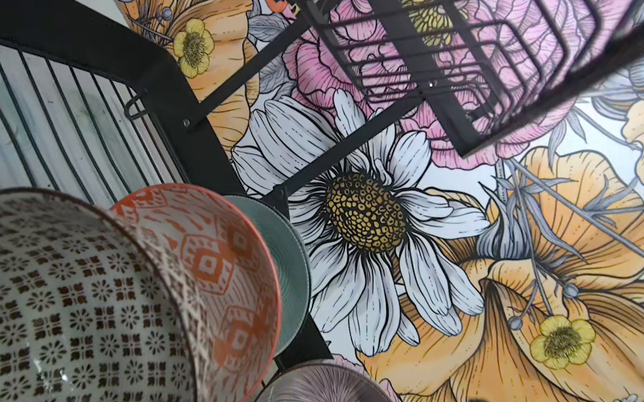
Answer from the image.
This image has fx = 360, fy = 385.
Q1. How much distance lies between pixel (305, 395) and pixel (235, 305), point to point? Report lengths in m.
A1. ~0.100m

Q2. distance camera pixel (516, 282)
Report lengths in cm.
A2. ~40.0cm

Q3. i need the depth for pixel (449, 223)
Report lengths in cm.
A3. ~41.0cm

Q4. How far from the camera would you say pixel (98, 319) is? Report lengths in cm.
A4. ~16.6cm

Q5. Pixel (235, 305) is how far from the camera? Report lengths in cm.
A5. ~22.2cm

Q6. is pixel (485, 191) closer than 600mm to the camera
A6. yes

